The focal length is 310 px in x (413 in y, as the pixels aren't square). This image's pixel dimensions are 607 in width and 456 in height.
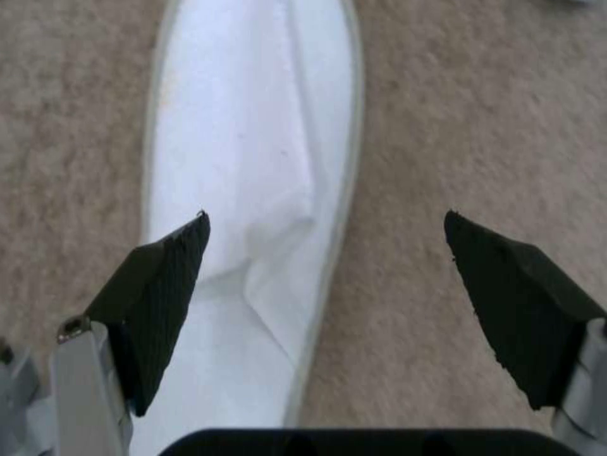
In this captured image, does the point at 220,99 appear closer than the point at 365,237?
Yes

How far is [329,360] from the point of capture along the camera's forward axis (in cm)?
16.8

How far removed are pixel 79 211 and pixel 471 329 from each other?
0.225 meters

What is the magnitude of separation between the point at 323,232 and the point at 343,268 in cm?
2.1

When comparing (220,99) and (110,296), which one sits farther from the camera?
(220,99)

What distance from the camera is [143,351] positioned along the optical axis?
7.7 cm

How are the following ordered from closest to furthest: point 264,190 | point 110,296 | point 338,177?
point 110,296
point 264,190
point 338,177

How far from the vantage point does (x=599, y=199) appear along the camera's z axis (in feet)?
0.642

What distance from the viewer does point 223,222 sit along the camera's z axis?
143 mm

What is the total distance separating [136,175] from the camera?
16.4 cm

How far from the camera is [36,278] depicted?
155mm

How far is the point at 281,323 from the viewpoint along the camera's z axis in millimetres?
146

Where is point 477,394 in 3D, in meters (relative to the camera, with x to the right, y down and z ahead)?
(0.101, 0.073, 0.176)

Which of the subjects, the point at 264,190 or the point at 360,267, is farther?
the point at 360,267

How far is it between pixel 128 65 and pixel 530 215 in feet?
0.818

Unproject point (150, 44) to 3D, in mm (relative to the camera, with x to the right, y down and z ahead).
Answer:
(-87, -78, 171)

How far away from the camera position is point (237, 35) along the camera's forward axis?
0.148 meters

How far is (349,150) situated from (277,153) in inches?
1.93

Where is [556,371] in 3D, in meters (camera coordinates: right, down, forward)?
(0.063, 0.027, 0.076)

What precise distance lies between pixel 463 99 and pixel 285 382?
0.166m

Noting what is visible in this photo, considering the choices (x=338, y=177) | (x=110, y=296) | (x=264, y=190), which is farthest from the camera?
(x=338, y=177)

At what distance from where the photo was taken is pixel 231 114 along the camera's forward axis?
14.6 cm

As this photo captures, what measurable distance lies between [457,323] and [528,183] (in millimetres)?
82
